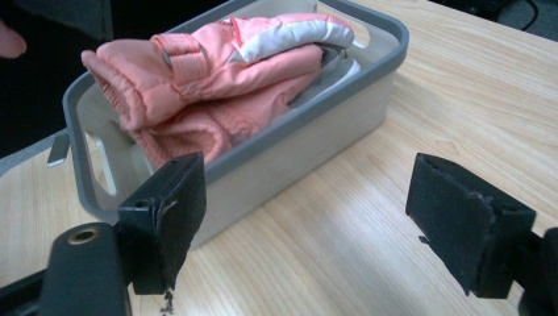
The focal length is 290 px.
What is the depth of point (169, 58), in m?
0.18
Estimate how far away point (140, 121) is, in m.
0.18
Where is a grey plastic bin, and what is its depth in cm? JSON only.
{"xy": [249, 174], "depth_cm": 20.8}
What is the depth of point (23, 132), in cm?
109.3
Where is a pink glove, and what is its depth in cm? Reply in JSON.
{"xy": [159, 74], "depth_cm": 18.5}
